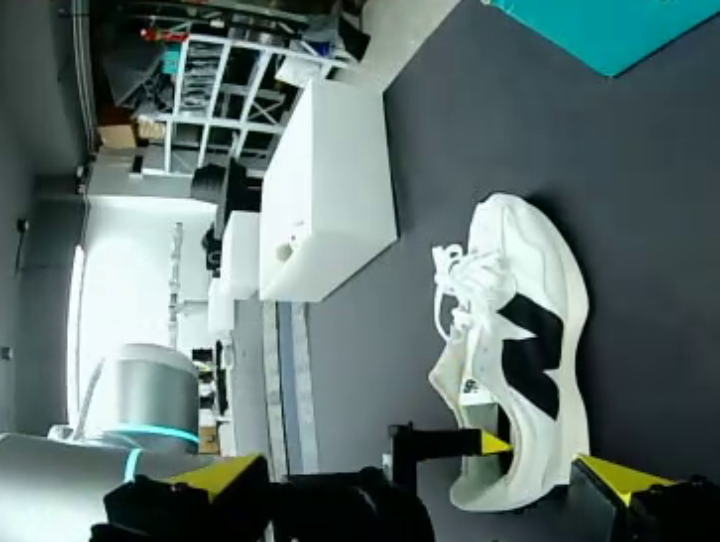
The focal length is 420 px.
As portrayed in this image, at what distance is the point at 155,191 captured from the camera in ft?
15.401

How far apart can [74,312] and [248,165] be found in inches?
108.37

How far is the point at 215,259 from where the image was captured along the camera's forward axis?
4018 mm

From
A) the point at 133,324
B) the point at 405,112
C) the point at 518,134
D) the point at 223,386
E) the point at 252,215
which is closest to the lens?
the point at 518,134

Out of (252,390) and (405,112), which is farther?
(252,390)

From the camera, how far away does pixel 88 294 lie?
420.3 cm

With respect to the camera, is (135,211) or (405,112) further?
(135,211)

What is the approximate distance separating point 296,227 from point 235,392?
1.852m

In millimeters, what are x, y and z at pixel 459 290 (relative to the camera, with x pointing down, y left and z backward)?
(16, -83, -344)

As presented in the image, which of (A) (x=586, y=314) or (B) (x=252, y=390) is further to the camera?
(B) (x=252, y=390)

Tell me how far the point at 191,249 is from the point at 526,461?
4.926 meters

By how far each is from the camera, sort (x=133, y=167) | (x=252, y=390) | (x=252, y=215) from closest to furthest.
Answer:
(x=252, y=215), (x=252, y=390), (x=133, y=167)

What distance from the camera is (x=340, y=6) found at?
313.5cm

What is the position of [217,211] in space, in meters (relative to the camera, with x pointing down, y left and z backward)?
(-0.637, 1.505, -4.177)

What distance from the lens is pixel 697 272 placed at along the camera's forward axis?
0.752 feet

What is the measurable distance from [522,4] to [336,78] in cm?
358.4

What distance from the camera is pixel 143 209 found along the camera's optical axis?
4.697 metres

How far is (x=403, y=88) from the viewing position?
0.669 m

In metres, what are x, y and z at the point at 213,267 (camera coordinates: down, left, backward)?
(-0.060, 1.457, -3.956)

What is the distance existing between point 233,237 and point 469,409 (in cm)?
149.4

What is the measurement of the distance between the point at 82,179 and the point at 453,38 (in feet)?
17.497

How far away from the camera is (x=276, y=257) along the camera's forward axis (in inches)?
34.24

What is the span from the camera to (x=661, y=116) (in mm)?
258
